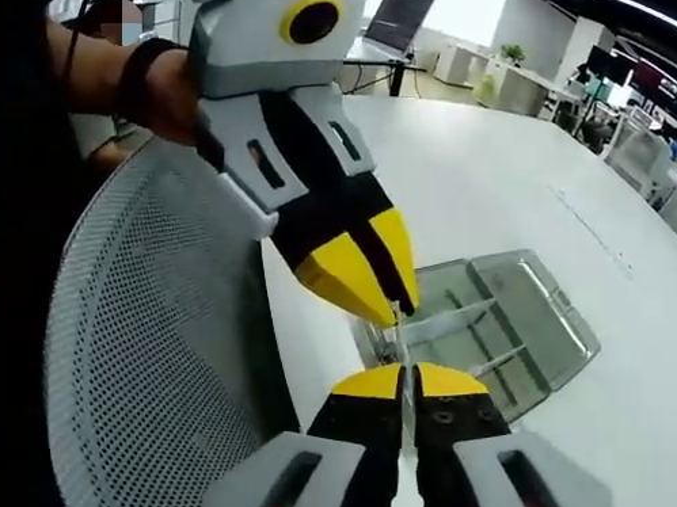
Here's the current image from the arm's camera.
* **measured depth of point (521,15):** 3053 millimeters.
* **measured depth of point (634,218):** 463 millimeters.
* **measured depth of point (615,222):** 431 millimeters.
* **measured depth of point (596,197):** 498 millimeters.
* **measured depth of point (453,52):** 3275 millimeters.
